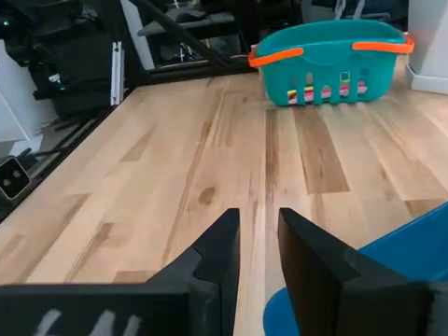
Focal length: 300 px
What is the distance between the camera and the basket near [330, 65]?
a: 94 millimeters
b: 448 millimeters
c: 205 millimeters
b: 448 millimeters
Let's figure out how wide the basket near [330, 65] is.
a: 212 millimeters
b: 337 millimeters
a: 212 millimeters
